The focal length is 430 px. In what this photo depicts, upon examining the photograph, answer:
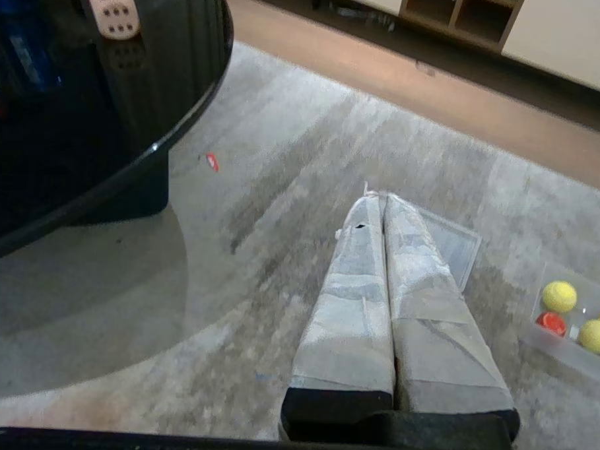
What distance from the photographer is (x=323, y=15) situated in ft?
5.43

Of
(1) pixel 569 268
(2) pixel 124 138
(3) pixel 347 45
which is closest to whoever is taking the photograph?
(2) pixel 124 138

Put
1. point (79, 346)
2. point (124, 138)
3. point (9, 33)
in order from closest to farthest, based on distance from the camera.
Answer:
point (124, 138)
point (9, 33)
point (79, 346)

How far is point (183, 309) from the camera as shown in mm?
830

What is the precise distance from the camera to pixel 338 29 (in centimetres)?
159.8

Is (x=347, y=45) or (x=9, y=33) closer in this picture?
(x=9, y=33)

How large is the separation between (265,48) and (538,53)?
0.90 m

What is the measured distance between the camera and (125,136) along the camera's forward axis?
463 millimetres

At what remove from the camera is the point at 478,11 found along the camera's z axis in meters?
1.42

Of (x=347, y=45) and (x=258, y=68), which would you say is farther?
(x=347, y=45)

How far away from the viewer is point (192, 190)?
40.35 inches

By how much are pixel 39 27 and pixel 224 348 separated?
560 millimetres

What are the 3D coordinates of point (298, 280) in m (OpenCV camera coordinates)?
(-0.001, 0.116, 0.886)

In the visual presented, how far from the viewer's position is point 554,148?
1.25 meters

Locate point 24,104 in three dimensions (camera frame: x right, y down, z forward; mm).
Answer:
(-292, -129, 485)

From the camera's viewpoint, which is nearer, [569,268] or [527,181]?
[569,268]

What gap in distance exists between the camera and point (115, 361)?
76.2 centimetres

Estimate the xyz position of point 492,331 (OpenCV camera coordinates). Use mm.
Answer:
(393, 219, 836)

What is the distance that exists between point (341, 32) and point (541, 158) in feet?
2.79

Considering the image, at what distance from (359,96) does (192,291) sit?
0.81 metres

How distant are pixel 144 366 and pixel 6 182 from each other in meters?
0.45

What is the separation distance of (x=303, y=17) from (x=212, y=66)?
1.21 metres

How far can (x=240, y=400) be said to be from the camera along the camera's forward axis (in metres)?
0.73
